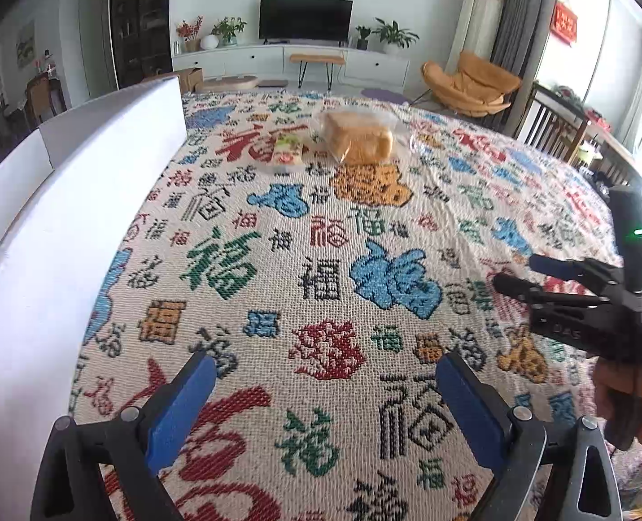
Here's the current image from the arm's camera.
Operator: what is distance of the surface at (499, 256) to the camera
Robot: ~24.0 centimeters.
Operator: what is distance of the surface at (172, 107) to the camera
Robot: ~27.5 centimeters.
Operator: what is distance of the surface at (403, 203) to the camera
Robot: ~27.3 centimeters.
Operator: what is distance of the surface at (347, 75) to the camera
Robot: ~220.8 centimeters.
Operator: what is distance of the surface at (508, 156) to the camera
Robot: ~43.2 centimeters.
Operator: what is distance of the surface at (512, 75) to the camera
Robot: ~145.5 centimeters.
